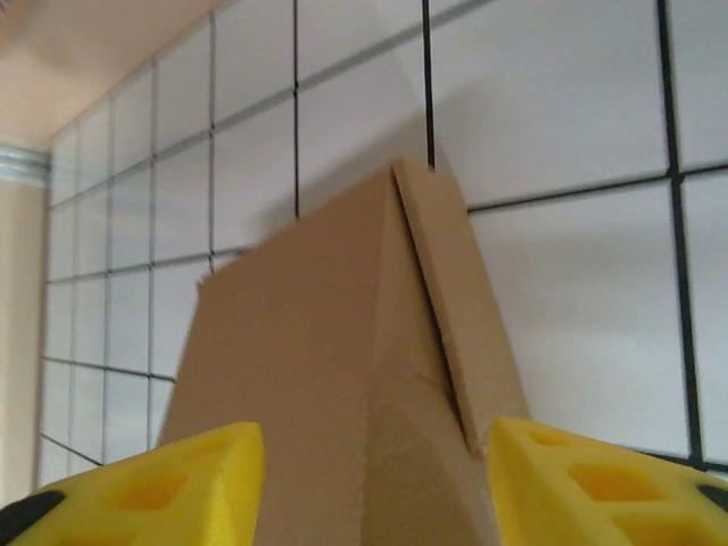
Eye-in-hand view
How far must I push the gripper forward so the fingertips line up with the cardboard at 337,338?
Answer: About 6.1cm.
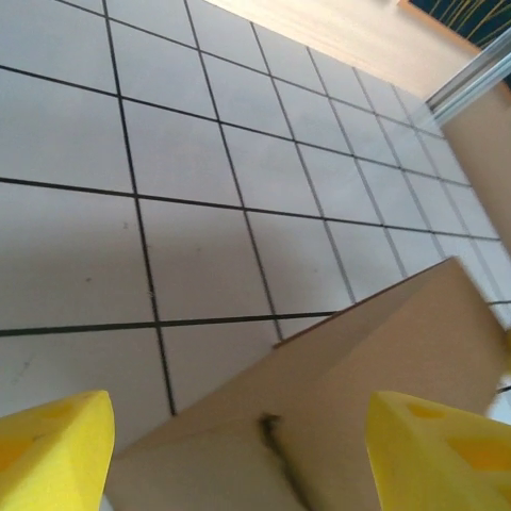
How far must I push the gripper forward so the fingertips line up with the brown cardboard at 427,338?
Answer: About 6.8cm.
